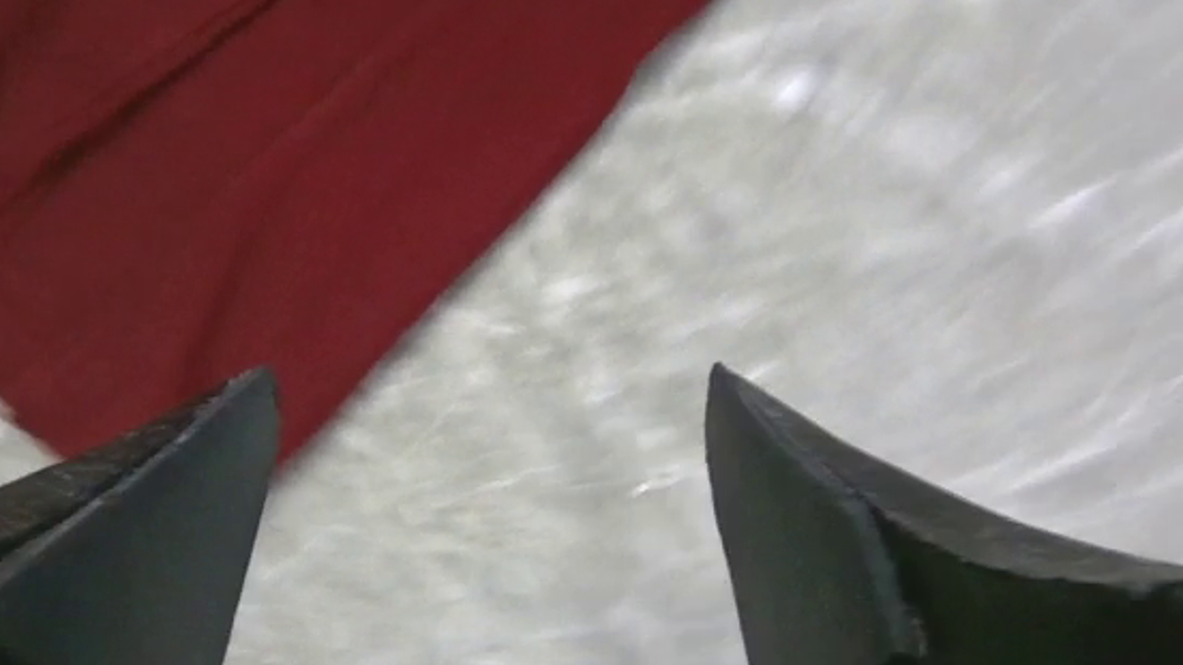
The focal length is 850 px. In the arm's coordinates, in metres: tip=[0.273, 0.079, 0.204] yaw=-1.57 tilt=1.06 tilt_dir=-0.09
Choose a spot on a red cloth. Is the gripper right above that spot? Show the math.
Red cloth: at (183, 121)
Where the gripper would land: (430, 418)
Gap right in the picture ≈ -0.103 m
Gap up in the picture ≈ 0.118 m
Picture right, in the arm's axes = (cos(yaw), sin(yaw)) = (cos(-1.57), sin(-1.57)) = (0.001, -1.000)
Picture up, in the arm's axes = (-sin(yaw), cos(yaw)) = (1.000, 0.001)
Move = gap right · picture right + gap up · picture up = -0.103 · (0.001, -1.000) + 0.118 · (1.000, 0.001) = (0.118, 0.103) m
Goal = tip + move = (0.273, 0.079) + (0.118, 0.103) = (0.391, 0.182) m
Distance to move = √(0.118² + 0.103²) = 0.157 m
Lined up (within 0.02 m)? 0.157 ≥ 0.02, so no
